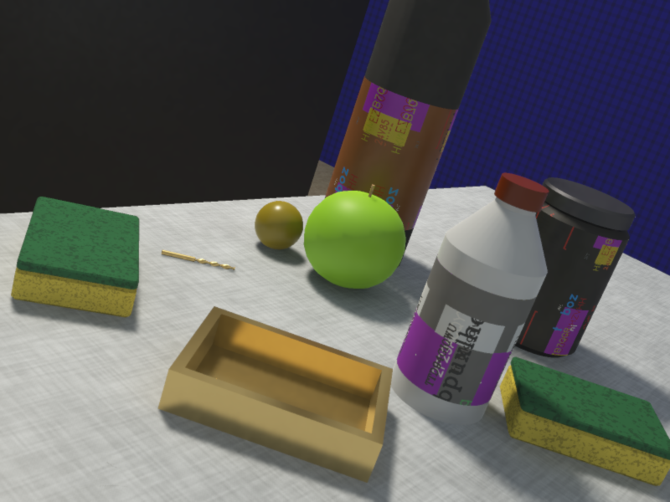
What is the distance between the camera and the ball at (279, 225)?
Depth: 65.8 centimetres.
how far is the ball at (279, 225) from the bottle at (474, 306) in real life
approx 23.1 centimetres
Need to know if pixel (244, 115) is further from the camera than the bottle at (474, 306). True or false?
True
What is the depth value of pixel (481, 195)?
Close to 111.3 centimetres.
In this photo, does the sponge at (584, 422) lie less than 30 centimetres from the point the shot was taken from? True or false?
False
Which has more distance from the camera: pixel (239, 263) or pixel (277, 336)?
That would be pixel (239, 263).
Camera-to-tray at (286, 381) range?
About 48.2 centimetres from the camera.
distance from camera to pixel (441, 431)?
I'd estimate 49.1 centimetres.
